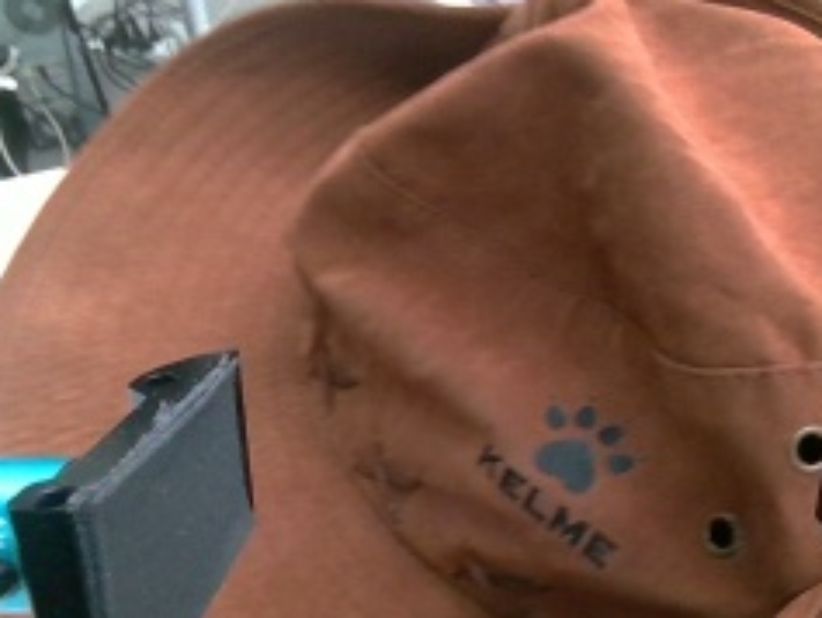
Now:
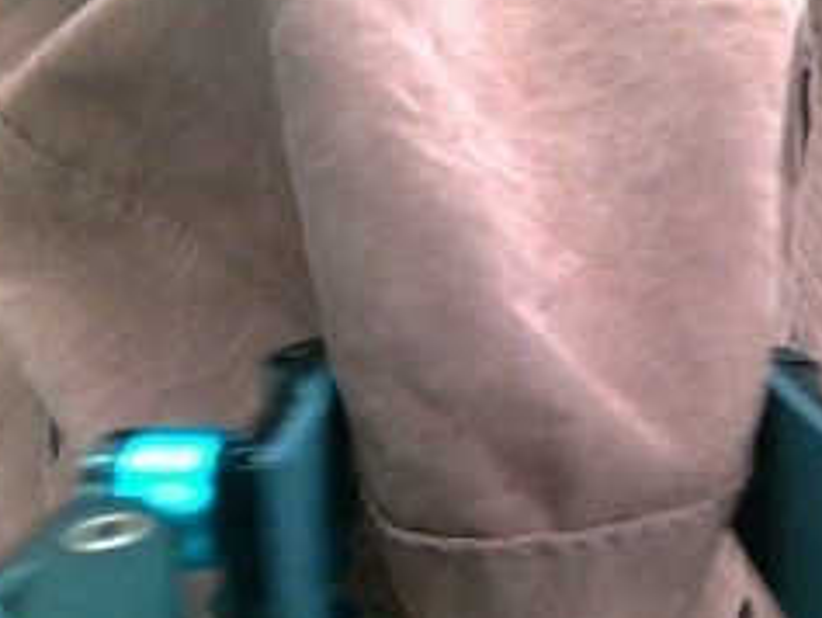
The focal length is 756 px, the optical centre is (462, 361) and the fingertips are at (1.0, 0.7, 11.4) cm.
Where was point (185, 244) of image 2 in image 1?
[472, 240]
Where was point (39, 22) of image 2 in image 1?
[253, 99]
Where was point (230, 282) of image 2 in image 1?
[506, 264]
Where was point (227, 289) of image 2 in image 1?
[503, 269]
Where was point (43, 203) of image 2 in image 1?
[376, 214]
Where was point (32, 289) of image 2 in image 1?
[360, 274]
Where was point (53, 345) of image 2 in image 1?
[388, 308]
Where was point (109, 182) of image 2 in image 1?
[425, 199]
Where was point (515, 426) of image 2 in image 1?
[782, 307]
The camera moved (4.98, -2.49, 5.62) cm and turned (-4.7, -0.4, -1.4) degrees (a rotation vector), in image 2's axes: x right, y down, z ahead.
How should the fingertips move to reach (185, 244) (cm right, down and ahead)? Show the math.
In image 1: (472, 240)
Lens distortion: small
Without the rotation = (472, 240) rotated by (4.7, 0.4, 1.4) degrees = (481, 176)
Parallax in x = 481 − 185 = 296 px
Pixels from centre = 481 − 462 = 19 px
Depth = (focal length × move right − pixels from centre × move ahead) / parallax = (756 × 4.98 − 19 × 5.62) / 296 = (3764.88 − 106.78) / 296 = 3658.1 / 296 = 12.4 cm
Right of the camera = (x − centre x) × depth / focal length = (185 − 462) × 12.4 / 756 = -4.5 cm
Down from the camera = (y − centre y) × depth / focal length = (244 − 361) × 12.4 / 756 = -1.9 cm
From the fingertips = (right, down, depth) − fingertips = (-4.5, -1.9, 12.4) − (1.0, 0.7, 11.4) = (-5.5, -2.6, 1.0) cm
If I closed now, would that point be between the fingertips? no
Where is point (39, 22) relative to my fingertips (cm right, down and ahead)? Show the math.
In image 1: (253, 99)
Lens distortion: small
Without the rotation = (253, 99) rotated by (4.7, 0.4, 1.4) degrees = (259, 23)
Parallax in x = 259 − 39 = 220 px
Pixels from centre = 259 − 462 = -203 px
Depth = (focal length × move right − pixels from centre × move ahead) / parallax = (756 × 4.98 − (-203) × 5.62) / 220 = (3764.88 − (-1140.86)) / 220 = 4905.74 / 220 = 22.3 cm
Right of the camera ≈ -12.6 cm
Down from the camera ≈ -10.1 cm
From the fingertips = (right, down, depth) − fingertips = (-12.6, -10.1, 22.3) − (1.0, 0.7, 11.4) = (-13.6, -10.8, 10.9) cm
If I closed now, would that point be between the fingertips? no
